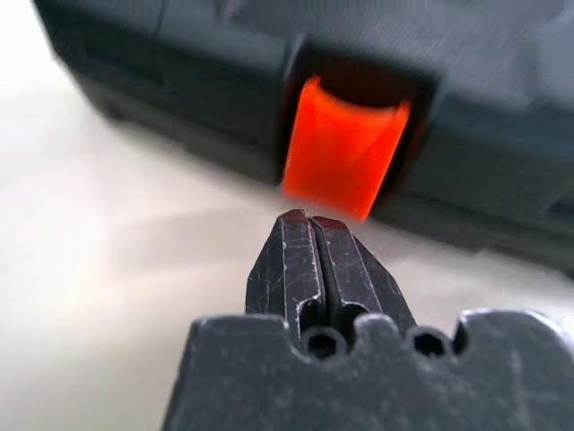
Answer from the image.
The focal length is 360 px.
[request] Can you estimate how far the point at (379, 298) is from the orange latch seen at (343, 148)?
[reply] 4.4 cm
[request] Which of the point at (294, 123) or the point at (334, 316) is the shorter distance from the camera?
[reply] the point at (334, 316)
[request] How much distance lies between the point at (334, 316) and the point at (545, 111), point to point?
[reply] 6.9 cm
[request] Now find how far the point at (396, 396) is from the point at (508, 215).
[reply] 7.8 cm
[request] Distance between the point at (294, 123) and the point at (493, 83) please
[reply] 5.0 cm
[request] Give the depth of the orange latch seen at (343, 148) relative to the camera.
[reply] 9.2 cm
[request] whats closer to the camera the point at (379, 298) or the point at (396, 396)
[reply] the point at (396, 396)
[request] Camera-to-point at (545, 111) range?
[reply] 8.1 cm
